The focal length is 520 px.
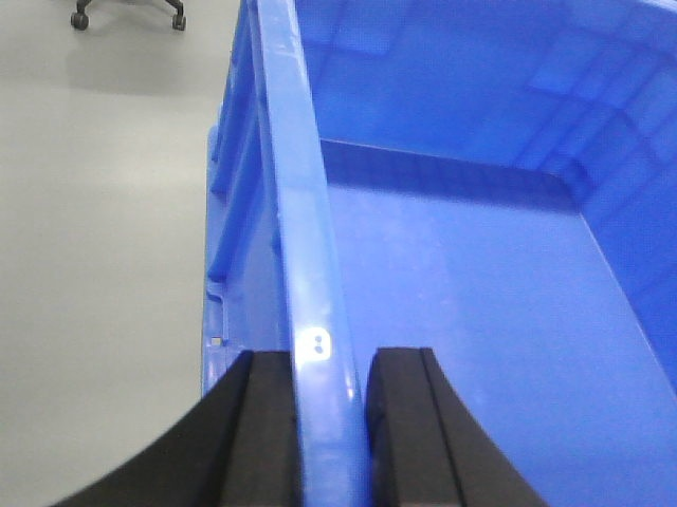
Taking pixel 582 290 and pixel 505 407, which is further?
pixel 582 290

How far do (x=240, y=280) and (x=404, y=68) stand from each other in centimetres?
16.8

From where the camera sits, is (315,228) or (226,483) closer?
(226,483)

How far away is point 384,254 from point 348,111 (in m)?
0.10

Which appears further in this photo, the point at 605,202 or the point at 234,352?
the point at 605,202

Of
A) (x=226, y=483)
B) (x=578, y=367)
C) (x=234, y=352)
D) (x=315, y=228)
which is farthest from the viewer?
(x=578, y=367)

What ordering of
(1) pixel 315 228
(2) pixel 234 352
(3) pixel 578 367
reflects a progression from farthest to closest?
(3) pixel 578 367 → (2) pixel 234 352 → (1) pixel 315 228

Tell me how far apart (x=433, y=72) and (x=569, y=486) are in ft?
0.88

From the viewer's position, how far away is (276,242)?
12.0 cm

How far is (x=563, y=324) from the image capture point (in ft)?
1.27

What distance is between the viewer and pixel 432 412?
0.09 m

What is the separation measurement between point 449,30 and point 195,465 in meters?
0.32

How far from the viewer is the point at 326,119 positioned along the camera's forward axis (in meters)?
0.38

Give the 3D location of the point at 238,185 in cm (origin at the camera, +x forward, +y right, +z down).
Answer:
(24.5, -4.1, -2.1)

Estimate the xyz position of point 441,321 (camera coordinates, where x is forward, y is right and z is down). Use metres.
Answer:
(0.335, 0.074, 0.058)

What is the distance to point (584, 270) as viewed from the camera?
15.74 inches

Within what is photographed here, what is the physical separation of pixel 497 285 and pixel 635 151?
15.2 cm

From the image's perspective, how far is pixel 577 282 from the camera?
0.40m

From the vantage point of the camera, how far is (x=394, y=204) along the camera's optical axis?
392 millimetres

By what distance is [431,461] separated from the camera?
0.267 ft

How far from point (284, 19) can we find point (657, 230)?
1.041ft

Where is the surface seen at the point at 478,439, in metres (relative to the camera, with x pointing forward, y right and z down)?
(0.085, 0.025, 0.034)

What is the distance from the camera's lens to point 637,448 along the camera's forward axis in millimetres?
335
